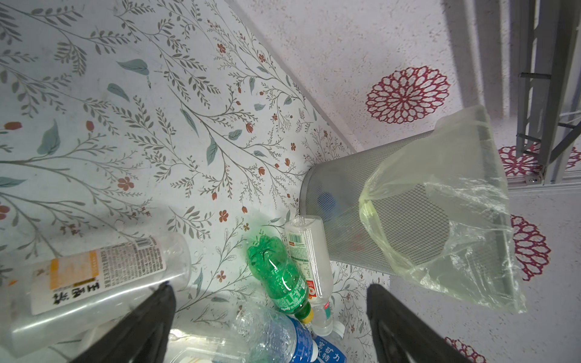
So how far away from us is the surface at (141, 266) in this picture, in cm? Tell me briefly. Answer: Looks like 18.1 centimetres.
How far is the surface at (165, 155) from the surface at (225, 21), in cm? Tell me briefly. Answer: Estimated: 25.0 centimetres.
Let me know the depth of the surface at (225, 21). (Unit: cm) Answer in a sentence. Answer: It's about 34.9 centimetres away.
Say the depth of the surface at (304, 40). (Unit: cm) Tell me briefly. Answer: About 43.4 centimetres.
